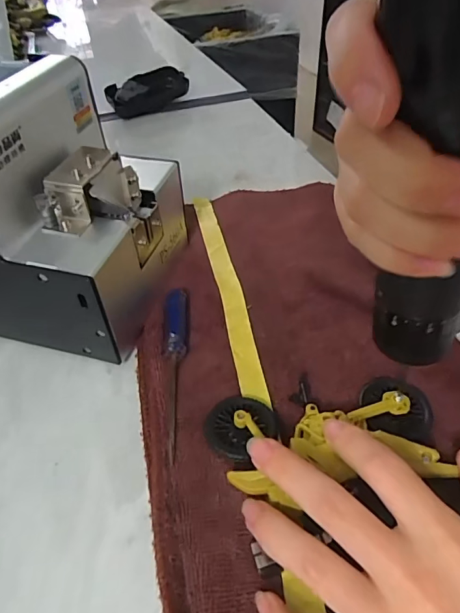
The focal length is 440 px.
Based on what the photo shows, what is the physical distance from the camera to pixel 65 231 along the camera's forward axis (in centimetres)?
25.4

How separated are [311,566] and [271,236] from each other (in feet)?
0.81

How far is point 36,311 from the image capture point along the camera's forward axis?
0.28m

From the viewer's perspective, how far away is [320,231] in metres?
0.37

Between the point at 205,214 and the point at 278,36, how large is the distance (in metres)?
1.12

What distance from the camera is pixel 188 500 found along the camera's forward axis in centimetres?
21.6

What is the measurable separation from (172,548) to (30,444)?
4.02 inches

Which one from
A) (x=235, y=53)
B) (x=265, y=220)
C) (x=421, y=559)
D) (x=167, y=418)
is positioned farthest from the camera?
(x=235, y=53)

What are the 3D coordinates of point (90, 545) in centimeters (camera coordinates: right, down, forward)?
(-6.6, 11.3, 21.5)

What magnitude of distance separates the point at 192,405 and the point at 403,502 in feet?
0.39

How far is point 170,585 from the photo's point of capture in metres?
0.19

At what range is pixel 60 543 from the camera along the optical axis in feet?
0.71

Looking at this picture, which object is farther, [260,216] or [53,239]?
[260,216]

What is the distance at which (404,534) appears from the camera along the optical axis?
0.559 ft

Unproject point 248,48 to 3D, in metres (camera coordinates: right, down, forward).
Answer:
(0.052, -0.731, 1.205)

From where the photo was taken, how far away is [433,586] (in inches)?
6.28

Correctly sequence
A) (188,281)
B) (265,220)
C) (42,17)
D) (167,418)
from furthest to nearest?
(42,17)
(265,220)
(188,281)
(167,418)

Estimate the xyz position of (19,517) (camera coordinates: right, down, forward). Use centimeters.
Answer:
(-10.5, 10.4, 22.5)

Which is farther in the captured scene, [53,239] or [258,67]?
[258,67]

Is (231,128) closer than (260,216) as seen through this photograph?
No

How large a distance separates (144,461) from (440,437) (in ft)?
0.51

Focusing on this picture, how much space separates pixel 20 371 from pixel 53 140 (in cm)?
14.5

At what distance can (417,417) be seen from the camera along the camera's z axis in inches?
9.42
